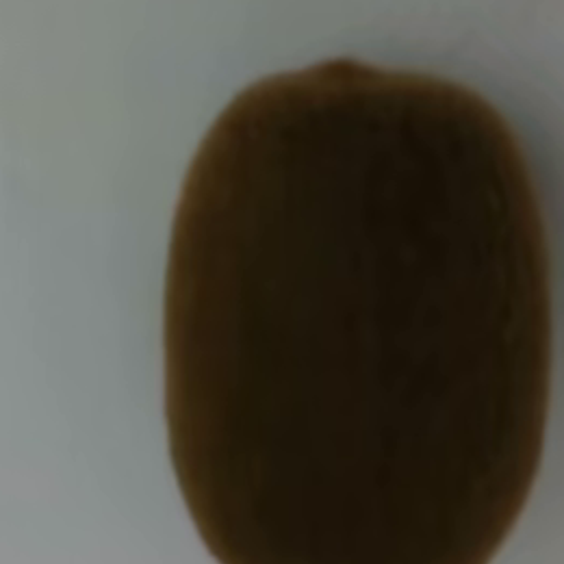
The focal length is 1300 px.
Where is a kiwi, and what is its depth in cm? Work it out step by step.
Pixel: (359, 287)
Opposite edges: (165, 339), (547, 339)
Size in the image = 547 - 165 = 382 px
Physical size ~ 5.5 cm
Distance = focal length * physical size / size in the image = 1300 * 5.5 / 382 = 18.7 cm
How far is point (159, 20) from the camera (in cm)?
20.8
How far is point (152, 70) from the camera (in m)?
0.209
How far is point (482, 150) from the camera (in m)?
0.185
